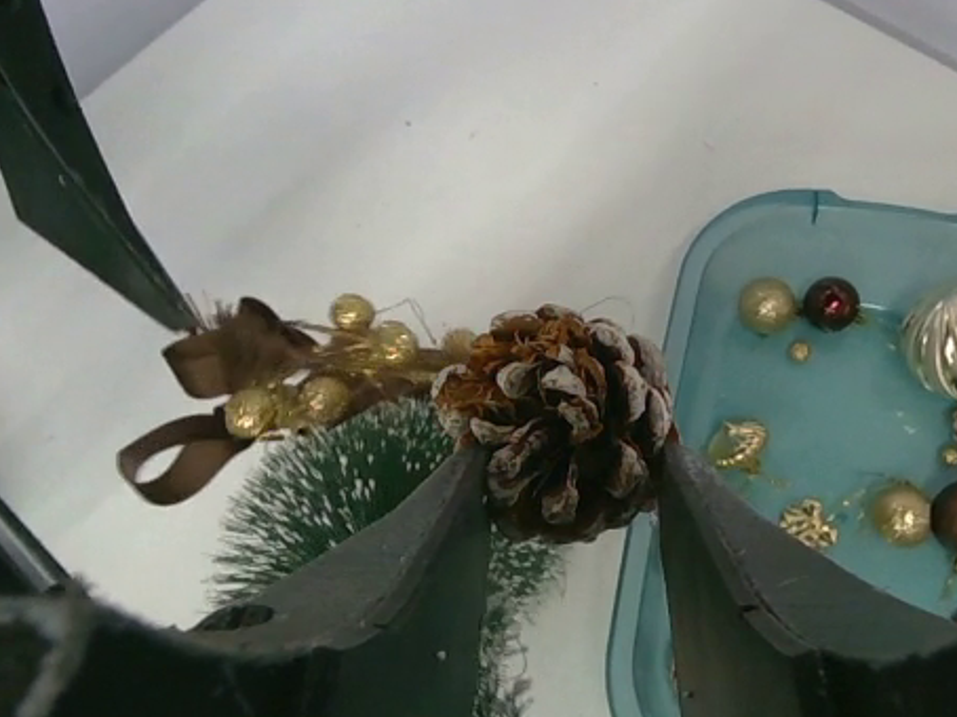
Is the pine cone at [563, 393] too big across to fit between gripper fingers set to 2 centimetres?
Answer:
Yes
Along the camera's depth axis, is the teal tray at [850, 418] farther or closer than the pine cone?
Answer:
farther
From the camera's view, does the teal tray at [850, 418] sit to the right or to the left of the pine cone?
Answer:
right
